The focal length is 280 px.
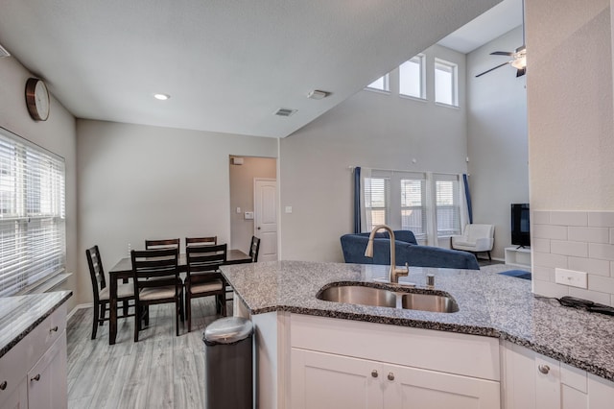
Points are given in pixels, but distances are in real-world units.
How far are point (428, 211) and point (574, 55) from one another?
5691 millimetres

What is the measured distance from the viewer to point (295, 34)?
2064 millimetres

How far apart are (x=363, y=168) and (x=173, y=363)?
4.62 m

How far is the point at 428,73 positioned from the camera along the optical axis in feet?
22.3

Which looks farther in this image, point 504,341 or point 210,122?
point 210,122

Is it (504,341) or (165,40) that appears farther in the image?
(165,40)

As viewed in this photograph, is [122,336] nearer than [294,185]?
Yes

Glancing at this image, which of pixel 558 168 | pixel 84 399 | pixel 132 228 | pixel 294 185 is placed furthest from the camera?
pixel 294 185

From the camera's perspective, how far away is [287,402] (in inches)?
52.4

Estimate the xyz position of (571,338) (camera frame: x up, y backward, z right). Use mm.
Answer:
(-460, -974, 909)

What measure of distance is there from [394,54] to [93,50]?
241cm

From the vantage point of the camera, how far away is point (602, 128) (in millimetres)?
1214

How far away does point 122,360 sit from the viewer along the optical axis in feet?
8.23

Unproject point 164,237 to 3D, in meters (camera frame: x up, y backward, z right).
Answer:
(-0.50, -4.31, -2.17)

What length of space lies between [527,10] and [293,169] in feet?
13.1

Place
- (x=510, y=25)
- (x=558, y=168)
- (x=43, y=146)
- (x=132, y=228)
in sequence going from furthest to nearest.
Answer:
(x=510, y=25) → (x=132, y=228) → (x=43, y=146) → (x=558, y=168)

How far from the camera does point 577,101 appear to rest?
4.25ft

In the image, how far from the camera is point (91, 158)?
12.9 ft

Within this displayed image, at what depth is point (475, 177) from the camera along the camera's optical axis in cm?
719

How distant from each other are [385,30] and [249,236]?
5046mm

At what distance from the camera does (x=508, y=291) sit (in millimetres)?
1521

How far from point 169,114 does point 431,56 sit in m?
6.18

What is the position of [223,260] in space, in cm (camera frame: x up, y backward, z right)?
(-64, -322, -95)
